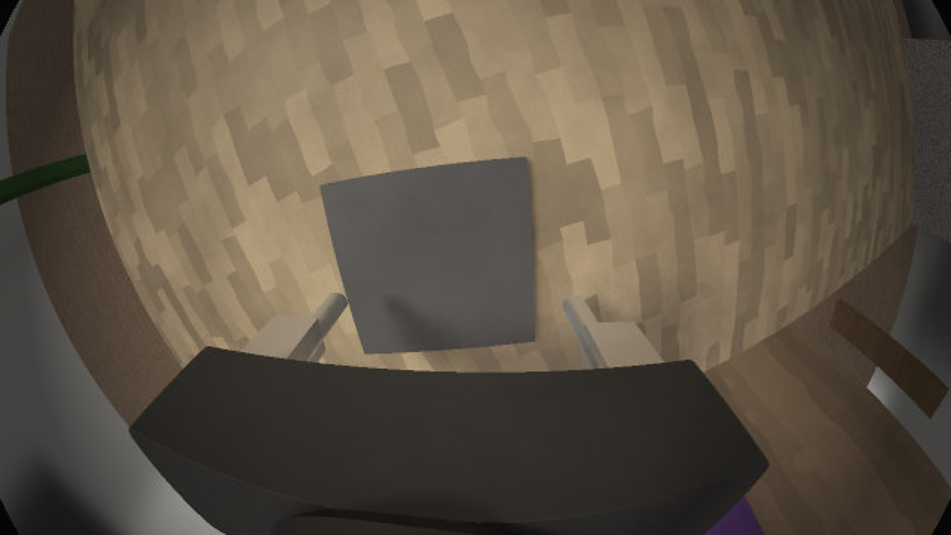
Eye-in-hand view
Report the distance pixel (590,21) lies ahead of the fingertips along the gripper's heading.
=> around 35 millimeters
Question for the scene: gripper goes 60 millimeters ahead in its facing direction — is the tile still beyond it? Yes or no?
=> no
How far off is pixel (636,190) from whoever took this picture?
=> around 166 millimeters
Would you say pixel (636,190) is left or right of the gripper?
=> right
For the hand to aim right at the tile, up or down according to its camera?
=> up
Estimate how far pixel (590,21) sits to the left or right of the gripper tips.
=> 70 millimeters right
